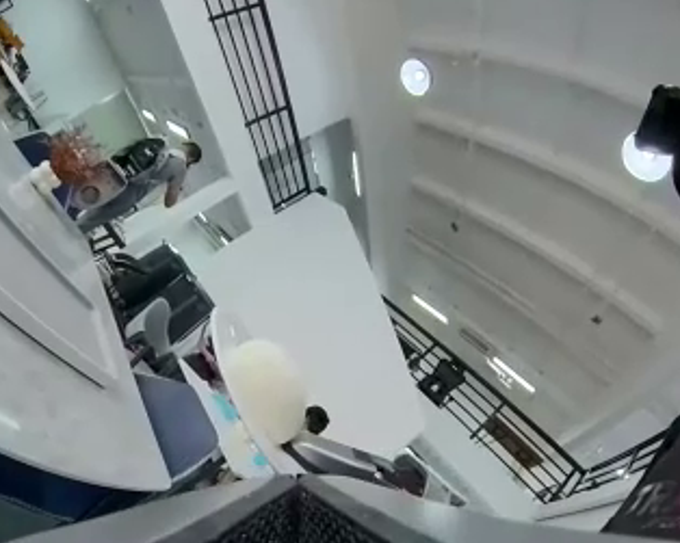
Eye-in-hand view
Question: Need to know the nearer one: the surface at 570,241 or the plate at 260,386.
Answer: The plate at 260,386 is nearer.

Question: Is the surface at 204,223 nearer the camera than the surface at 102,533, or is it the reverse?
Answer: The surface at 102,533, it seems.

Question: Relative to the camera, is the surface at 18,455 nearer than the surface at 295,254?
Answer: yes

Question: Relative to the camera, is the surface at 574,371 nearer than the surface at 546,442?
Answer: no

